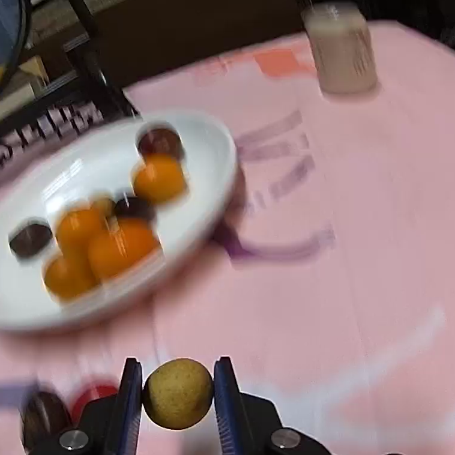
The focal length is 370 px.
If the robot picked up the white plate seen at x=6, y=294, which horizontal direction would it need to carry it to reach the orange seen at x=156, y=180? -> Right.
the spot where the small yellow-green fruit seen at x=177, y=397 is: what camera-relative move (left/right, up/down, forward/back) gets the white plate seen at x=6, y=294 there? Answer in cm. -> Right: 14.5 centimeters, down: 2.3 centimeters, back: 17.5 centimeters.
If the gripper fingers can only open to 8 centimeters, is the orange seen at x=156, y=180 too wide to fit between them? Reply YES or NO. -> NO.
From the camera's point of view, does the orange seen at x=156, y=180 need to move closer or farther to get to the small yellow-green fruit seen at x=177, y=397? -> Closer.
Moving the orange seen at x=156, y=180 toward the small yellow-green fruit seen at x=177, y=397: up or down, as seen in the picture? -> Down.
